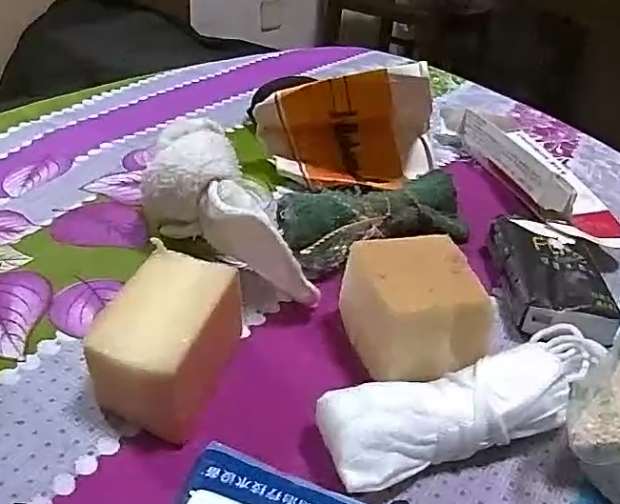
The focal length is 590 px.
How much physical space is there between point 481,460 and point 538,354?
3.8 centimetres

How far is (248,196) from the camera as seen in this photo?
0.711ft

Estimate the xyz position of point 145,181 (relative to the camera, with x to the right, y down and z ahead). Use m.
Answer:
(-0.067, -0.030, 0.235)

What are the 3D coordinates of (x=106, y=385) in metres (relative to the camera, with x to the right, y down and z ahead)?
(-0.060, 0.039, 0.162)

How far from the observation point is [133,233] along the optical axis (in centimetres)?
25.1

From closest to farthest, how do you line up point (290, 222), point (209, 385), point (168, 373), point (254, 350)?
point (168, 373)
point (209, 385)
point (254, 350)
point (290, 222)

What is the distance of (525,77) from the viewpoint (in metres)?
1.695

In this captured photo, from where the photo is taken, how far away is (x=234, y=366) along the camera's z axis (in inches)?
7.54

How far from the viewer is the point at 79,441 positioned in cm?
15.7

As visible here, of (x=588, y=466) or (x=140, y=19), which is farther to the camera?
(x=140, y=19)

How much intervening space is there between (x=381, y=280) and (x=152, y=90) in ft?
0.968

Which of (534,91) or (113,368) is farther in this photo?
(534,91)

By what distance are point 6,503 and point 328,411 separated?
9.5 centimetres

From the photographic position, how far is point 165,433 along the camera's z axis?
0.162 m

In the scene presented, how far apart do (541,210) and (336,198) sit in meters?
0.115

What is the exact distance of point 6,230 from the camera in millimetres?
248

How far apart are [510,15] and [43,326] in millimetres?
1827

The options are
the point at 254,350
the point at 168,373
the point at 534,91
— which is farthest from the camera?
the point at 534,91

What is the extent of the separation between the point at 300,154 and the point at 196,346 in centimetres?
16.0

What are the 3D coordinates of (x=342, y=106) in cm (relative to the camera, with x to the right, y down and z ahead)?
(1.8, -7.3, 28.9)

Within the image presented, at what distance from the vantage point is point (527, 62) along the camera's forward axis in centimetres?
166.9

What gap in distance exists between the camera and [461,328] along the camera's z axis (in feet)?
0.609

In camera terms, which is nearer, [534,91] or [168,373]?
[168,373]
